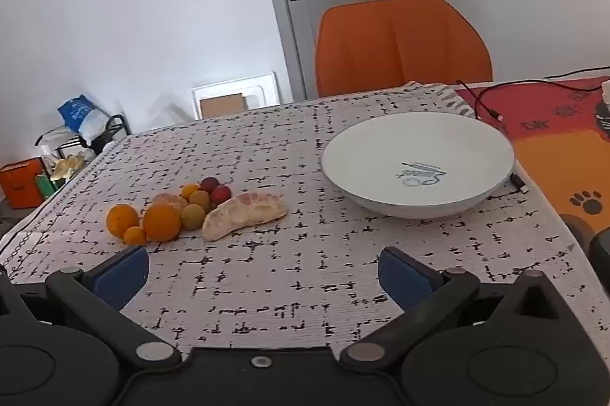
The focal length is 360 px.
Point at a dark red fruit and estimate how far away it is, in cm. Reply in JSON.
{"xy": [209, 184], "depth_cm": 41.4}
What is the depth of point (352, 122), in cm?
51.7
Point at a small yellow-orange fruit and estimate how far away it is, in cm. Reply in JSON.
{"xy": [161, 223], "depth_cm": 34.9}
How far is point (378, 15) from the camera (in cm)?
84.4
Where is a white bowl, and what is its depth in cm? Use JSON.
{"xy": [410, 165], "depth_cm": 37.8}
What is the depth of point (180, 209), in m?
0.381
